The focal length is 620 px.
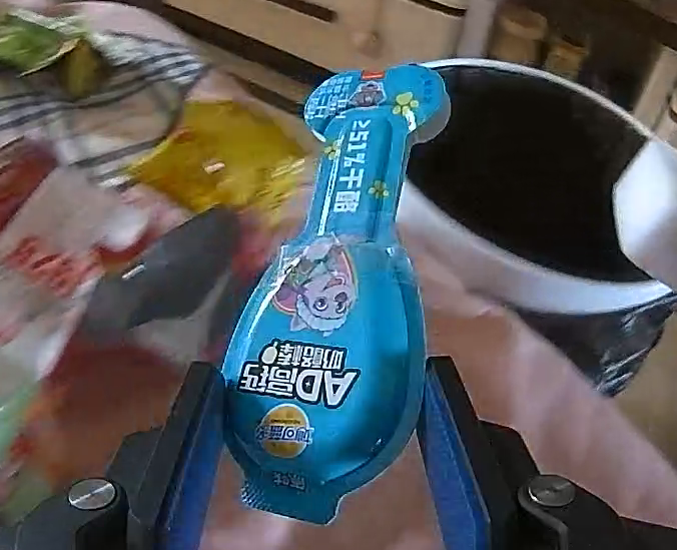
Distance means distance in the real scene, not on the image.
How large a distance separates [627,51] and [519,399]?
110.6 cm

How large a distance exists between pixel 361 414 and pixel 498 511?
0.035 meters

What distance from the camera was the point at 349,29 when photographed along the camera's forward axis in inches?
45.77

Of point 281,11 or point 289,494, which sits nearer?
point 289,494

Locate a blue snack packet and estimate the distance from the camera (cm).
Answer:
(333, 326), 11.3 cm

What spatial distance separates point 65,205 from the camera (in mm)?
223

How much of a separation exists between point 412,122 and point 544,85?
11.73 inches

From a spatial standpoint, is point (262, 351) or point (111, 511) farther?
point (262, 351)

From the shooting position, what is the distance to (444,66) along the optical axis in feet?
1.335

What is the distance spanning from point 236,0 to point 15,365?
125.2 centimetres

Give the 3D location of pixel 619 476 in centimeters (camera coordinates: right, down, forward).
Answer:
(11.6, 8.5, 22.9)

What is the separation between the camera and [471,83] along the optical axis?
415mm

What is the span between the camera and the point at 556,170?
0.427 m

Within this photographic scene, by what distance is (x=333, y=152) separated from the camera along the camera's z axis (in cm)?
14.7

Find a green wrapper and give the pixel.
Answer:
[23,40]

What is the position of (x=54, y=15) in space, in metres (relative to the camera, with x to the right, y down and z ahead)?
(-0.218, -0.195, 0.409)

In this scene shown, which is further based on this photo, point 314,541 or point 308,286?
point 314,541

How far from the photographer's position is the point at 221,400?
112 millimetres

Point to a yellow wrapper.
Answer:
[213, 160]

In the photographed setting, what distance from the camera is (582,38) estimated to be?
1.085m
